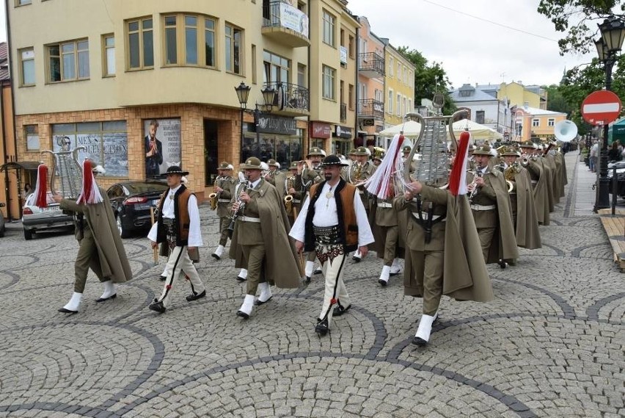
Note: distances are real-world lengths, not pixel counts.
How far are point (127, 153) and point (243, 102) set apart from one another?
22.6 ft

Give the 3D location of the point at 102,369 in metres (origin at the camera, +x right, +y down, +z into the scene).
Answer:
(-2.00, 1.53, 4.92)

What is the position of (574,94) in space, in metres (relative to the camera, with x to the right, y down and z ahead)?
(11.74, -5.12, 23.09)

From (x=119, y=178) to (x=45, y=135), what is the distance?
4778 mm

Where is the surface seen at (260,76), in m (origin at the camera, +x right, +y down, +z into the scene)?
(-2.32, -5.93, 23.16)

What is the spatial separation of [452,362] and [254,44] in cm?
2016

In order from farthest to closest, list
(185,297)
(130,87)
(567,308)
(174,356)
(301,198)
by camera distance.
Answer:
(130,87)
(301,198)
(185,297)
(567,308)
(174,356)

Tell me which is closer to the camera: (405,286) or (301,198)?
(405,286)

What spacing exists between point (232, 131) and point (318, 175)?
1248 centimetres

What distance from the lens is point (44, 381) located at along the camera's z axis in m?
4.74

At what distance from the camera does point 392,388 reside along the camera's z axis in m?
4.25

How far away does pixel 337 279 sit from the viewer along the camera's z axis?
5598 mm

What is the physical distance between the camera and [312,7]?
2775 centimetres

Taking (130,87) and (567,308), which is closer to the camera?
(567,308)

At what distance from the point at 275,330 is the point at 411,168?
3.41 meters

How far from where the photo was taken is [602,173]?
45.4 ft

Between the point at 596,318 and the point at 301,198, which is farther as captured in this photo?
the point at 301,198

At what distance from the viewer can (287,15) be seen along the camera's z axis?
76.7 ft

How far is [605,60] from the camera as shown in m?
13.1

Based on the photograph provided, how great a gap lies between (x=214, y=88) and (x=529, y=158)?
12409mm

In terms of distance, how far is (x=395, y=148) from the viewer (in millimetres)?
5152

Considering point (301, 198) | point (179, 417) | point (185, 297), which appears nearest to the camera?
point (179, 417)

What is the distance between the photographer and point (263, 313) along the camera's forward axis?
6.44 meters
